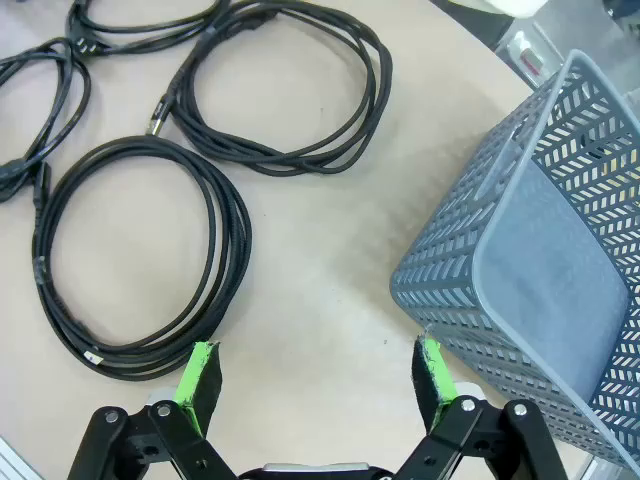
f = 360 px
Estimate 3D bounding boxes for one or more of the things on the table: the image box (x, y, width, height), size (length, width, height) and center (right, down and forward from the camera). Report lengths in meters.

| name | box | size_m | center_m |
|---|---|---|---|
| coiled black cable | [32, 136, 220, 245] | [0.170, 0.161, 0.016] | [-0.134, 0.008, 0.227] |

